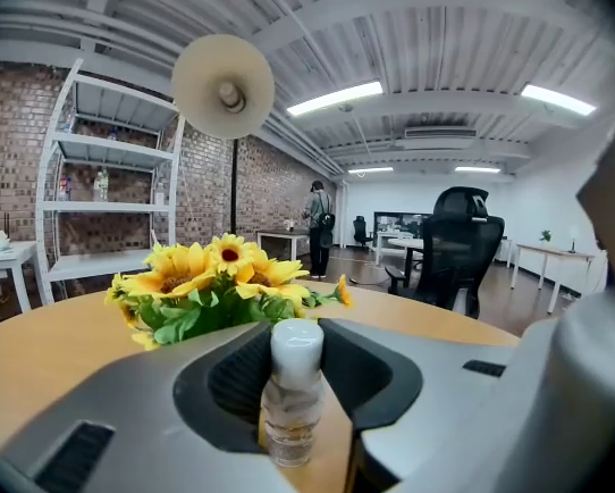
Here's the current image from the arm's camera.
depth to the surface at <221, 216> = 7.2 ft.
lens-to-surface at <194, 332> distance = 0.3 ft.
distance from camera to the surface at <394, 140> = 10.1 ft.
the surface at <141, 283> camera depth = 0.3 ft.
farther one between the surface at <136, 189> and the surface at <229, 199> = The surface at <229, 199>.
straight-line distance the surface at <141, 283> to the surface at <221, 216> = 7.9 ft.
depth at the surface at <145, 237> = 4.4 ft.
